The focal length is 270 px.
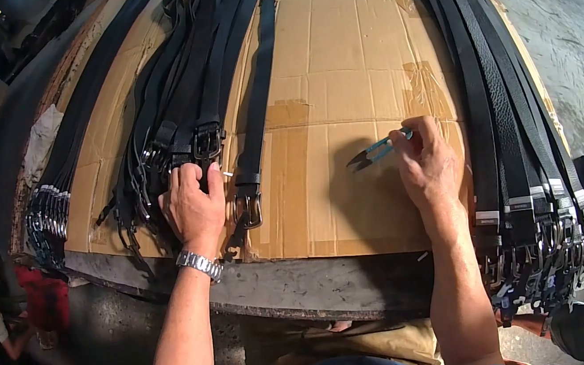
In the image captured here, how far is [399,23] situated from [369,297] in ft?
1.679

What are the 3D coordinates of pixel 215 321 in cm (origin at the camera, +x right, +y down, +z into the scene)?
(-36.2, 60.5, 107.2)

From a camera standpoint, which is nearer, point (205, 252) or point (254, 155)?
point (205, 252)

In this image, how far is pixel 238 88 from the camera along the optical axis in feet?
1.593

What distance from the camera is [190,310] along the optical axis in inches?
11.97

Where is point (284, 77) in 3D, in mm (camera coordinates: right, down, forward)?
(-18, -186, 460)

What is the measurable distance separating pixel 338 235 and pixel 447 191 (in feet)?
0.504

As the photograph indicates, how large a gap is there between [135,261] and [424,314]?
0.482 metres

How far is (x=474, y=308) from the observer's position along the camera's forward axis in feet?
0.820

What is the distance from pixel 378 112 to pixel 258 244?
268 millimetres

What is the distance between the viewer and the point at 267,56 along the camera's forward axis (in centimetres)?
48.5

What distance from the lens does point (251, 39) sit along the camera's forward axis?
52.5 centimetres

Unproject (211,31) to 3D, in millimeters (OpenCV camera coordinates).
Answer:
(-199, -345, 540)

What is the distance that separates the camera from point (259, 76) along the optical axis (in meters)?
0.470

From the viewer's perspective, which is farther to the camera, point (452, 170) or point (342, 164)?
point (342, 164)

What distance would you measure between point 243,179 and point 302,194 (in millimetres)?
91

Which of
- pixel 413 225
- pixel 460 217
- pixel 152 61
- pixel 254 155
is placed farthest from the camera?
pixel 152 61

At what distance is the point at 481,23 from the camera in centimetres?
39.2

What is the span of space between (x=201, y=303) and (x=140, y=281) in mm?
189

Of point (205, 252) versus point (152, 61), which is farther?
point (152, 61)

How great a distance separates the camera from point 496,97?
0.338 m

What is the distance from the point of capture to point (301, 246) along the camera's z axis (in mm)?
366

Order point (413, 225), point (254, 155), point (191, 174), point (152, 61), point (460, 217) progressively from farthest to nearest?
point (152, 61), point (254, 155), point (191, 174), point (413, 225), point (460, 217)
